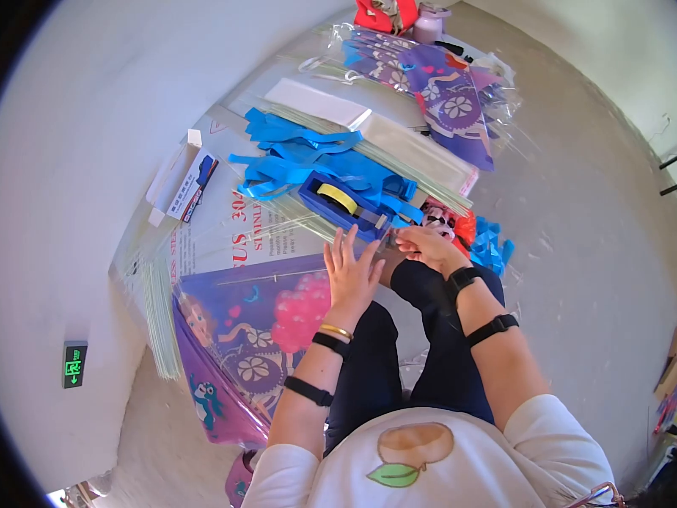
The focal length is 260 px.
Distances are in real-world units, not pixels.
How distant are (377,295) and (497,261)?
1.791 ft

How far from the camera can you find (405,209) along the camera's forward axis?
600 mm

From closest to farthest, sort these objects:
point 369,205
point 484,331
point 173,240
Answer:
point 484,331 < point 369,205 < point 173,240

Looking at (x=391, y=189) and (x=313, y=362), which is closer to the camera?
(x=313, y=362)

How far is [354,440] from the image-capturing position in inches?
10.51

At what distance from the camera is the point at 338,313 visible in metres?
0.450

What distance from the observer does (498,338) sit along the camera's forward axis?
30.9 centimetres

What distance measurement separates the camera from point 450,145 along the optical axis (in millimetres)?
607

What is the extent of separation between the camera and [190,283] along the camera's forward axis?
0.650m

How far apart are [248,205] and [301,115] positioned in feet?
0.999

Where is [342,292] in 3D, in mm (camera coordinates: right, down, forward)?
(7, 69, 462)

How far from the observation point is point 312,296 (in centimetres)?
60.1

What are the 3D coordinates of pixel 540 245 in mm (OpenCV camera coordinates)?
(928, -43, 941)

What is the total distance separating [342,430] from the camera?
457 mm

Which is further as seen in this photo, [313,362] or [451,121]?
[451,121]

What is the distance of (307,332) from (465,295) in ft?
1.203

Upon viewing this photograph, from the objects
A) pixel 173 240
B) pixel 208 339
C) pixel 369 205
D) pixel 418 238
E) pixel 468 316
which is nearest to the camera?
pixel 468 316

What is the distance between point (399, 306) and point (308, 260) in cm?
57.4

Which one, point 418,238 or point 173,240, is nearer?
point 418,238

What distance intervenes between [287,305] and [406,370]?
63.2 centimetres

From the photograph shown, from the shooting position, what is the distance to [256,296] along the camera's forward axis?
0.624 metres

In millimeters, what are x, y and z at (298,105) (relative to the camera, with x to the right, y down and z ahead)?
(-133, -452, 700)

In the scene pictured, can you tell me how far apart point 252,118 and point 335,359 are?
0.743 metres
